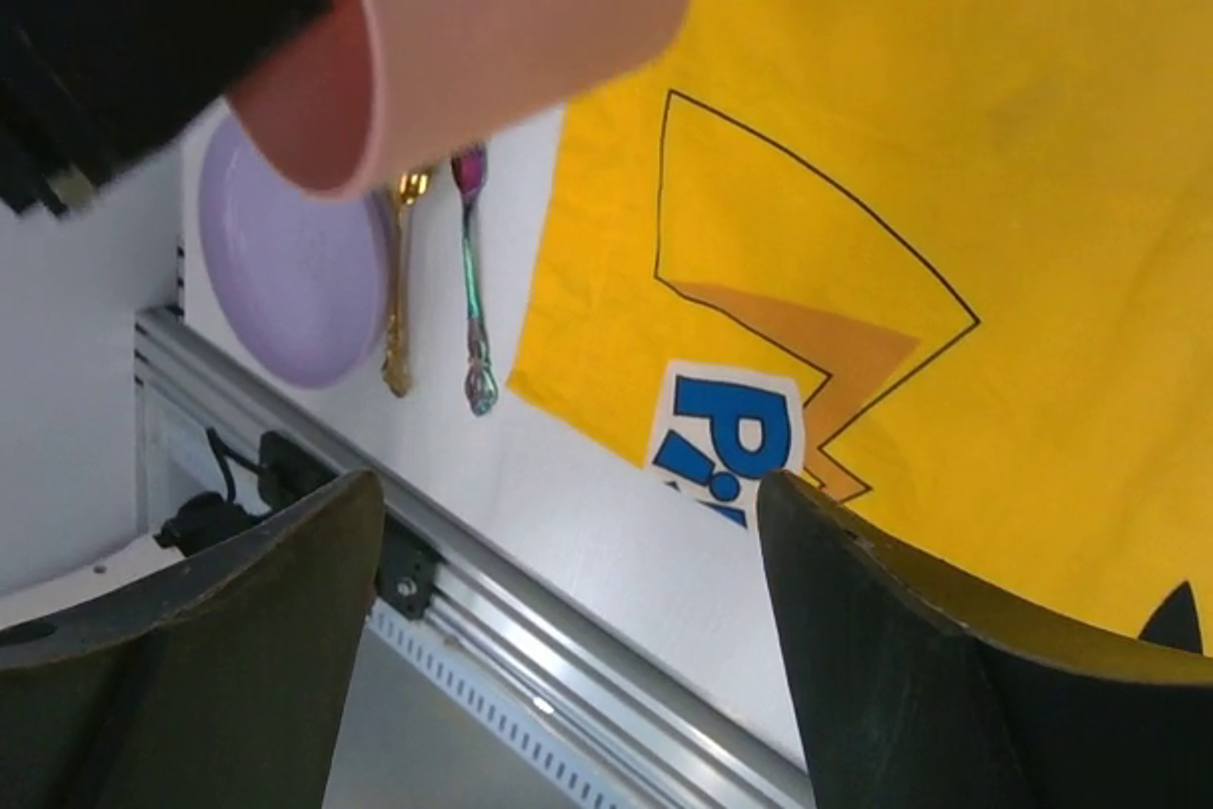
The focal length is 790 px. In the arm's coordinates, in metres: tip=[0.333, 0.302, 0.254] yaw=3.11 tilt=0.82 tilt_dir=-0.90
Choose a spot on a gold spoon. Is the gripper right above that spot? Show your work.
Gold spoon: pixel (398, 326)
Spot straight below the gripper: (883, 296)
Offset right in the picture ≈ -0.307 m
Offset up in the picture ≈ -0.057 m
Picture right, in the arm's axes = (cos(yaw), sin(yaw)) = (cos(3.11), sin(3.11)) = (-1.000, 0.032)
Picture up, in the arm's axes = (-sin(yaw), cos(yaw)) = (-0.032, -1.000)
Move = offset right × picture right + offset up × picture up = -0.307 × (-1.000, 0.032) + (-0.057) × (-0.032, -1.000) = (0.309, 0.047) m
Goal = tip + move = (0.333, 0.302) + (0.309, 0.047) = (0.642, 0.349) m
Distance to move = √(0.309² + 0.047²) = 0.313 m
Lined up (within 0.02 m)? 0.313 ≥ 0.02, so no
